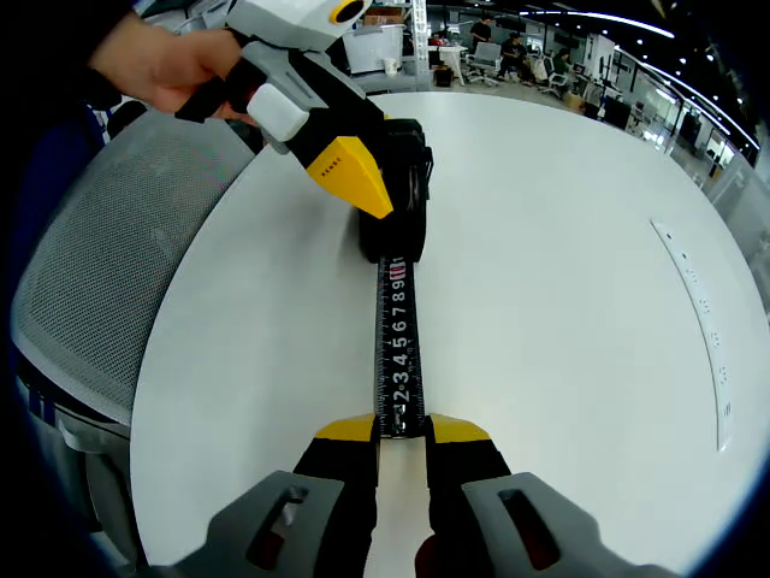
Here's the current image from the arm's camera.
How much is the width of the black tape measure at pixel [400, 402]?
roughly 21 mm
